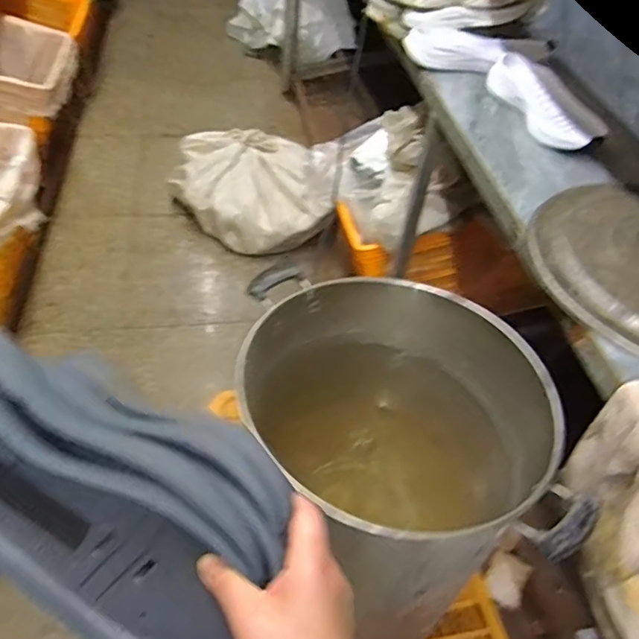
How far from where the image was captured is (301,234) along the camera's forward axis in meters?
2.067

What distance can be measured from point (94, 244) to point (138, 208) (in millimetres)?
274

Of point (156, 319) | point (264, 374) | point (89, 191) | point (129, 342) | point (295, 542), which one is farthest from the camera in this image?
point (89, 191)

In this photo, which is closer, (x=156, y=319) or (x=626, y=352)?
(x=626, y=352)

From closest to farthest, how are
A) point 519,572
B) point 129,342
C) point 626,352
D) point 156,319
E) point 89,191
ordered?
point 626,352 < point 519,572 < point 129,342 < point 156,319 < point 89,191

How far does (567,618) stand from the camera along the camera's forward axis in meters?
1.384

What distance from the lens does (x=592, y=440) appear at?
27.31 inches

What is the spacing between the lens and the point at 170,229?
7.361 feet

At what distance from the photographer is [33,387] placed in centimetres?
37.8

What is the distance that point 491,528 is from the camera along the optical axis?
596 mm

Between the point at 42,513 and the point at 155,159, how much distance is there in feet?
7.709

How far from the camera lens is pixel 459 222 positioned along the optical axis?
60.36 inches

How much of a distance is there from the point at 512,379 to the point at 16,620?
120.2 centimetres

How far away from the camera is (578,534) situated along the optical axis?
0.569 meters

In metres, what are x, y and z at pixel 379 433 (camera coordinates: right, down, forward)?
(0.108, 0.205, 1.022)

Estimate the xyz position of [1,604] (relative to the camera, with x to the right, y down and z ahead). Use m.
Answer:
(-0.713, 0.639, 1.268)

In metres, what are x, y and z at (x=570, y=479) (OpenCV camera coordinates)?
(0.321, 0.205, 0.723)

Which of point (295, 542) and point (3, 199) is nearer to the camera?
point (295, 542)

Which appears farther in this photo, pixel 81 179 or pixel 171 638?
pixel 81 179

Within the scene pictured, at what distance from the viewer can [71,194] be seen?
92.92 inches

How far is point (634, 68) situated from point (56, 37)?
207.6cm

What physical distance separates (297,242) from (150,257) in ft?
1.819

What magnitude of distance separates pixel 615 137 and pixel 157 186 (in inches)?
71.48
